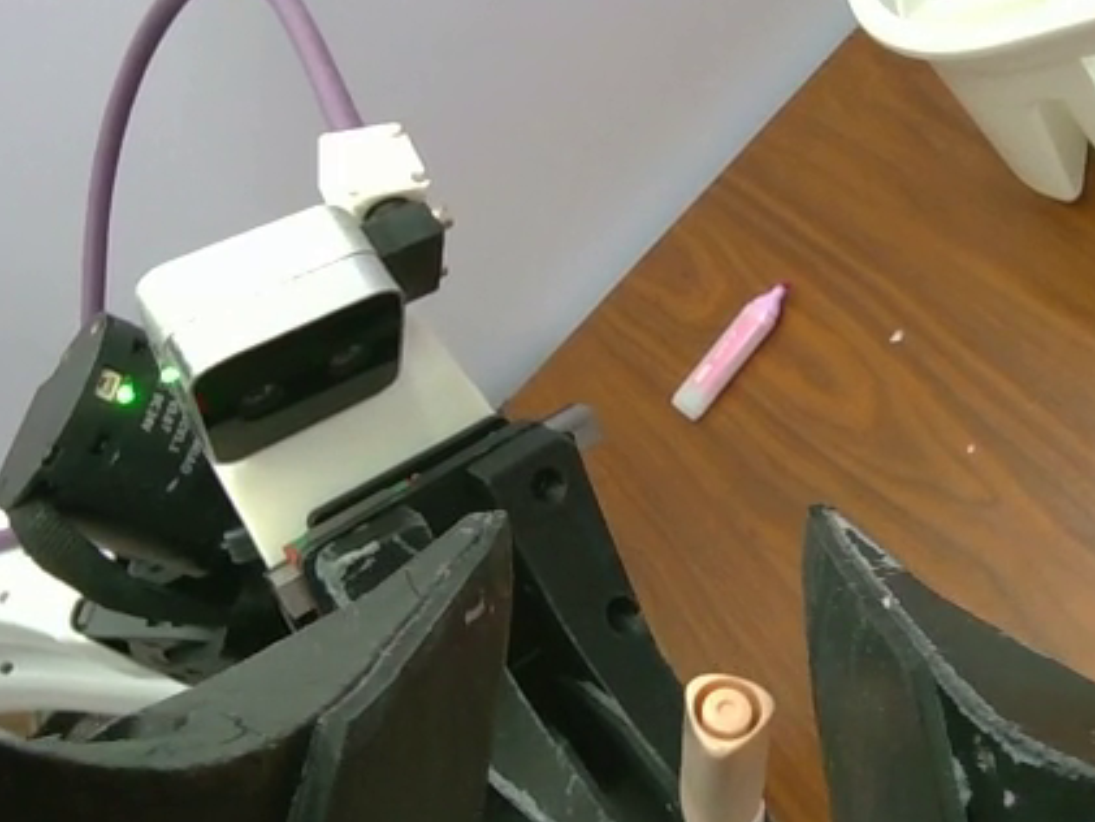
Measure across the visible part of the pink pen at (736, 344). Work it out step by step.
Physical size ≈ 10.0 cm
Edges: (683, 410), (786, 284)
Apparent size = √((786 − 683)² + (410 − 284)²) = 163 px
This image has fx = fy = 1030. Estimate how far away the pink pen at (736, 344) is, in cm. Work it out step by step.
Distance from the camera = focal length × physical size ÷ apparent size = 1030 × 10.0 ÷ 163 = 63.2 cm
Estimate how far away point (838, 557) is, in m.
0.119
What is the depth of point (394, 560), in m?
0.200
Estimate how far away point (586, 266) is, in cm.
76.1
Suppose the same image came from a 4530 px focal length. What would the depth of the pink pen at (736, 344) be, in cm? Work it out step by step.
Distance from the camera = focal length × physical size ÷ apparent size = 4530 × 10.0 ÷ 163 = 277.9 cm
